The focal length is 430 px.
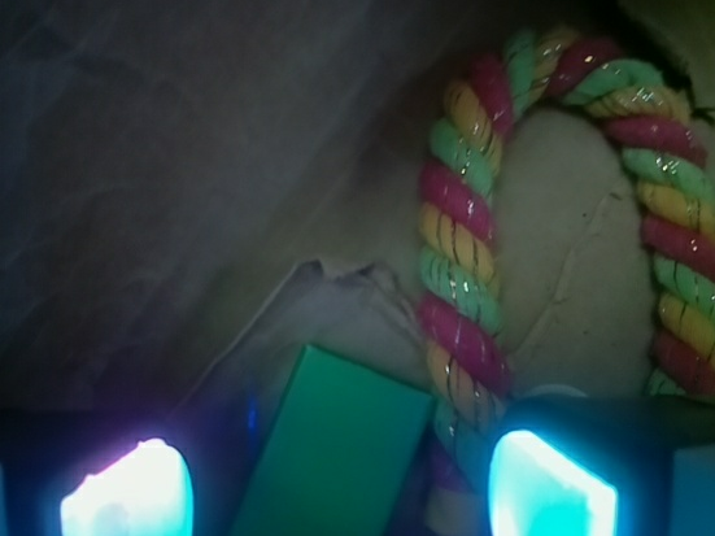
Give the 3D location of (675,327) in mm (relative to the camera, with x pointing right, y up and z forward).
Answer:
(95, -18, 128)

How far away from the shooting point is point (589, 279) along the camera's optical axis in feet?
0.454

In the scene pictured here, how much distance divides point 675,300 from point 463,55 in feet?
0.335

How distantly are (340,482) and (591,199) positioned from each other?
4.60 inches

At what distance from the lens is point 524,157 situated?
0.485 feet

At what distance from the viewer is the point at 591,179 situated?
5.65 inches

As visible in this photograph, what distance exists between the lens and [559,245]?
0.466 feet

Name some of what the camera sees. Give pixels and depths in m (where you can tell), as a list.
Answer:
- dark crumpled bag wall (162, 179)
- green block (331, 478): 0.108 m
- striped rope toy (462, 296)

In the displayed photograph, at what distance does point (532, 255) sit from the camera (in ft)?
0.469

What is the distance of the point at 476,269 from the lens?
4.81 inches

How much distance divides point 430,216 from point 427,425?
60mm

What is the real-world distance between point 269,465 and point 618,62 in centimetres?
16.0

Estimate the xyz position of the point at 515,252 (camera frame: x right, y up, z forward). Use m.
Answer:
(0.052, 0.005, 0.144)

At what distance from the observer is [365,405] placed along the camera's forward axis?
0.111 metres

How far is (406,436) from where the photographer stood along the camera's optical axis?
11.1cm
